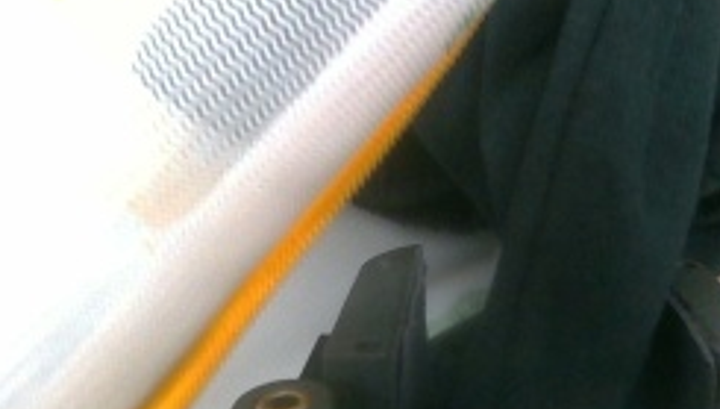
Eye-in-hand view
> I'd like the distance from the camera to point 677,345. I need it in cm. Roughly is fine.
7 cm.
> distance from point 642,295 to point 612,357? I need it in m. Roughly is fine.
0.01 m.
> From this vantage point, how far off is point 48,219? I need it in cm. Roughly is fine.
13 cm.
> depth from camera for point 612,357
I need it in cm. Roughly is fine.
8 cm.
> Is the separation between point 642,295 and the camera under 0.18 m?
Yes.
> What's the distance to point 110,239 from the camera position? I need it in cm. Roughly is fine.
13 cm.
